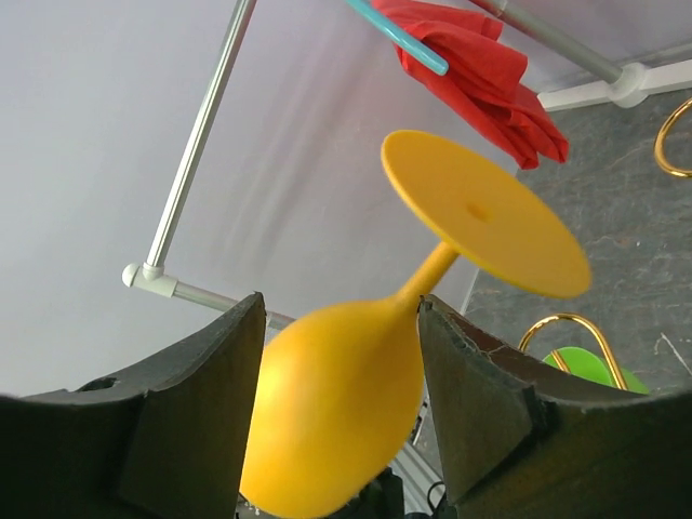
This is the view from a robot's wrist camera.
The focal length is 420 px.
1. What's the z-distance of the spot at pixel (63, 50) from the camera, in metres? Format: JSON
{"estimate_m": 0.601}
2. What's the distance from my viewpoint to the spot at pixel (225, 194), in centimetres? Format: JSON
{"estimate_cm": 71.0}
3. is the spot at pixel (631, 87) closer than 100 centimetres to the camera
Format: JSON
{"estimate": true}
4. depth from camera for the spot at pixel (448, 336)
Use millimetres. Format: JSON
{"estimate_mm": 108}
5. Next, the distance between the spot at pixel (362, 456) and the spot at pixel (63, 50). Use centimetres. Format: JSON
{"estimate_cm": 70.9}
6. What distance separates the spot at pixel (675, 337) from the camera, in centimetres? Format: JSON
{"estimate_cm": 45.9}
